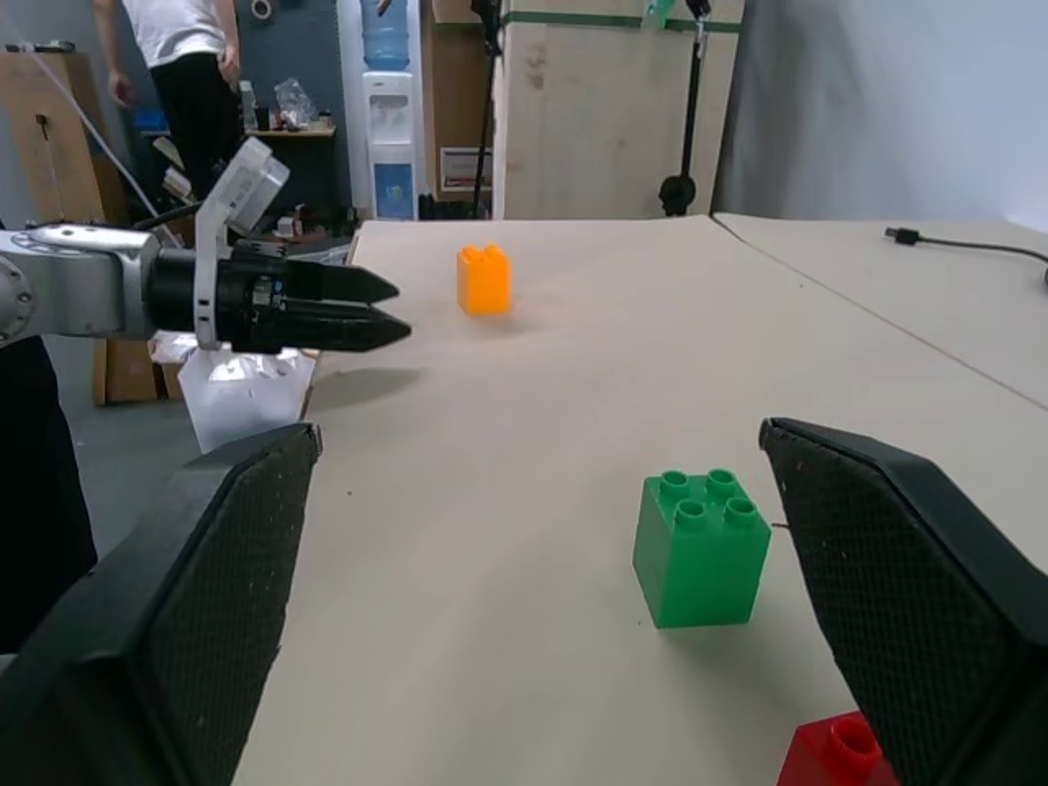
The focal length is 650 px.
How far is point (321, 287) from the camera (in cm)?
38.6
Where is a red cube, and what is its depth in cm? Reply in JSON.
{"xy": [839, 755], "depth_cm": 12.7}
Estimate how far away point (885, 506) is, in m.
0.07
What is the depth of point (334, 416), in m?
0.33
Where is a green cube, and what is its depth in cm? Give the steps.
Location: (703, 549)
Edge pixels: (702, 474), (702, 626)
Size in the image = 626 − 474 = 152 px
Physical size ≈ 5.0 cm
Depth = focal length × physical size / size in the image = 650 × 5.0 / 152 = 21.4 cm
